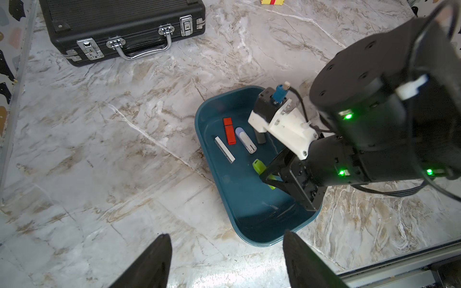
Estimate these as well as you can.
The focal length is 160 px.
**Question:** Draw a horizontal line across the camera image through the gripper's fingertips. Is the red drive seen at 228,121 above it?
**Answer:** Yes

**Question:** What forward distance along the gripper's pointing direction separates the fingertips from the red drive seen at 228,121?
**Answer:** Approximately 10.1 inches

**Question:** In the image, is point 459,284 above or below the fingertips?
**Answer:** Below

